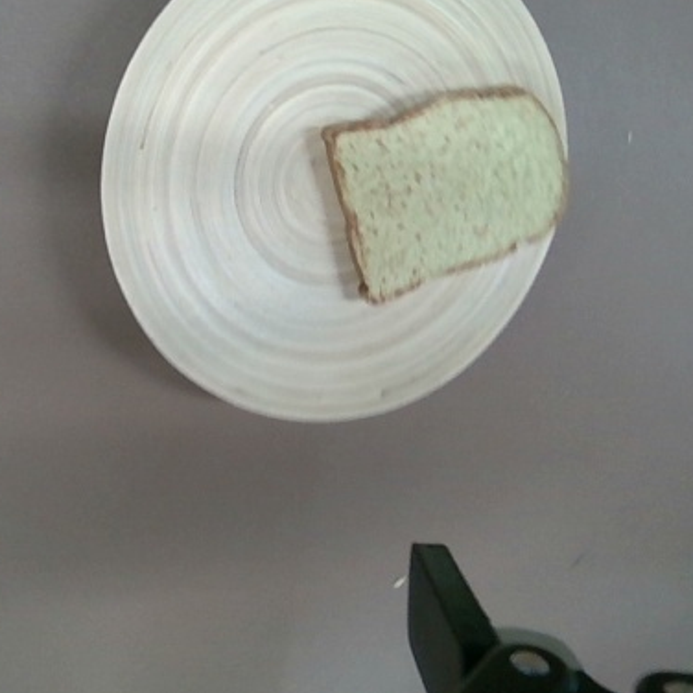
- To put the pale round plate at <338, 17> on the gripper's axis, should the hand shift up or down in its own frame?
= up
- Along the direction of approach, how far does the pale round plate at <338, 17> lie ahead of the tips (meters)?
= 0.280
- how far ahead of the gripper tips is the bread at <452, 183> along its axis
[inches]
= 12.0
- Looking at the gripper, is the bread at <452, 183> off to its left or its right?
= right
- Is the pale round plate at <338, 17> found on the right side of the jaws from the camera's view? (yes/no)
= yes
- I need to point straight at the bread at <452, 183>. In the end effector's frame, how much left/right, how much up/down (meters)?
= 0.143 right, then 0.121 up
